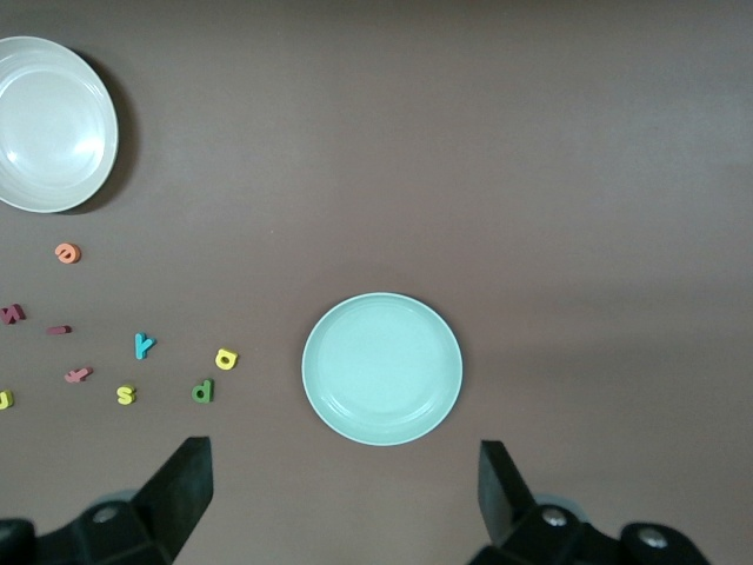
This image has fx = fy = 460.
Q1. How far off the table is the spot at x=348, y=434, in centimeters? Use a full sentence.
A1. The spot at x=348, y=434 is 1.9 cm above the table.

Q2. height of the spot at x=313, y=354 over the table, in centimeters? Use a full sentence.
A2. Measured up from the table, the spot at x=313, y=354 is at 1.7 cm.

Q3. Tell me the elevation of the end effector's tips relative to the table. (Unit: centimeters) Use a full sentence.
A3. To bring its tips level with the table, the hand must descend 41.3 cm.

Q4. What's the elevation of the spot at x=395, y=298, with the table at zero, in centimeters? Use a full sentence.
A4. Measured up from the table, the spot at x=395, y=298 is at 1.7 cm.

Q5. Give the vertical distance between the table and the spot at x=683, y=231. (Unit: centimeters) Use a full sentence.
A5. Relative to the table, the height of the spot at x=683, y=231 is 0.0 cm.

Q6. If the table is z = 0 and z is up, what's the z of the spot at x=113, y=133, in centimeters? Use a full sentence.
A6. The spot at x=113, y=133 is 1.7 cm above the table.

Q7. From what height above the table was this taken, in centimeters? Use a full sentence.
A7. The camera is 56.4 cm above the table.

